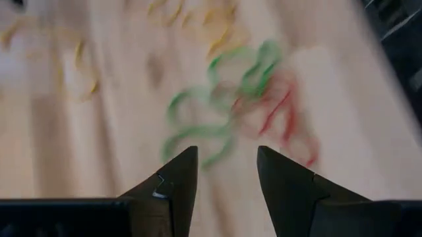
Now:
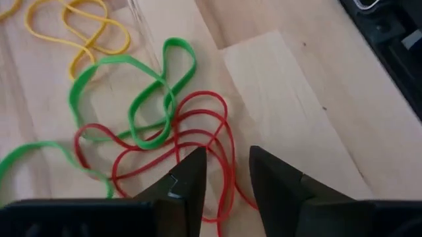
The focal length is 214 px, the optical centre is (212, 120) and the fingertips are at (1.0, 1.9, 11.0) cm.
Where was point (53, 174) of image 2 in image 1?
[198, 110]
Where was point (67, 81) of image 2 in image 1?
[206, 61]
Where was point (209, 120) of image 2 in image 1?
[283, 88]
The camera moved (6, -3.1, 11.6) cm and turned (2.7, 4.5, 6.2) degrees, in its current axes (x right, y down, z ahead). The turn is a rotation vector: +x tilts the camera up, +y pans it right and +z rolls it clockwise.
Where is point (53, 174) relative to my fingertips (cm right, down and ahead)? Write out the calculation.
In image 1: (198, 110)
Lens distortion: small
Without the rotation = (198, 110) rotated by (-2.7, -4.5, -6.2) degrees = (181, 123)
Disparity in x = 181 − 53 = 128 px
Pixels from centre = 181 − 212 = -31 px
Depth = (focal length × move right − pixels from centre × move ahead) / disparity = (214 × 6 − (-31) × 11.6) / 128 = (1284 − (-359.6)) / 128 = 1643.6 / 128 = 12.8 cm
Right of the camera ≈ -9.7 cm
Down from the camera ≈ 3.3 cm
Offset = (right, down, depth) − fingertips = (-9.7, 3.3, 12.8) − (1.0, 1.9, 11.0) = (-10.7, 1.4, 1.8) cm
Between the fingers? no
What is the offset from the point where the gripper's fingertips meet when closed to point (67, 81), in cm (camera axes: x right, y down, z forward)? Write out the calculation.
In image 1: (206, 61)
Lens distortion: small
Without the rotation = (206, 61) rotated by (-2.7, -4.5, -6.2) degrees = (184, 73)
Disparity in x = 184 − 67 = 117 px
Pixels from centre = 184 − 212 = -28 px
Depth = (focal length × move right − pixels from centre × move ahead) / disparity = (214 × 6 − (-28) × 11.6) / 117 = (1284 − (-324.8)) / 117 = 1608.8 / 117 = 13.8 cm
Right of the camera = (x − centre x) × depth / focal length = (67 − 212) × 13.8 / 214 = -9.4 cm
Down from the camera = (y − centre y) × depth / focal length = (81 − 120) × 13.8 / 214 = -2.5 cm
Offset = (right, down, depth) − fingertips = (-9.4, -2.5, 13.8) − (1.0, 1.9, 11.0) = (-10.4, -4.4, 2.8) cm
Between the fingers? no
